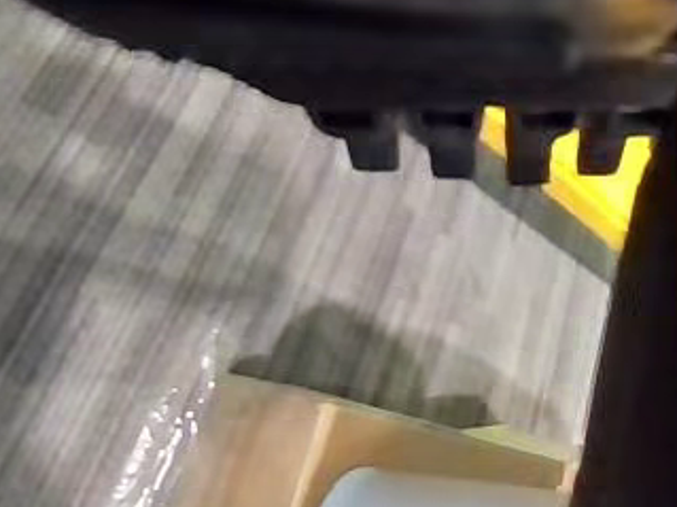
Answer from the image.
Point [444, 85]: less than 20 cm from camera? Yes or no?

yes

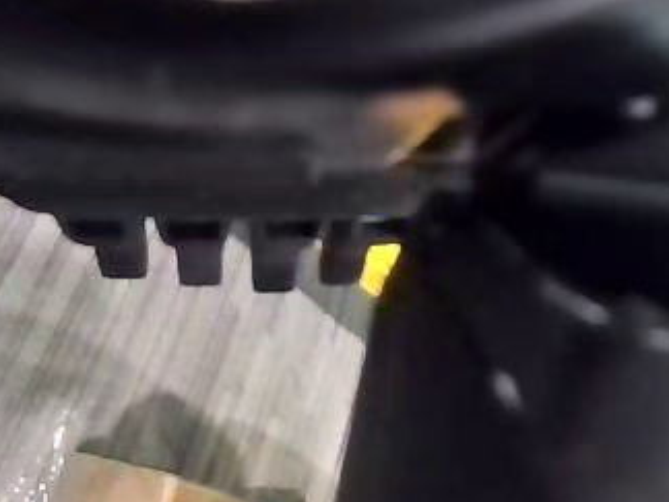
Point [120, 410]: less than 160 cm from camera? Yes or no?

yes

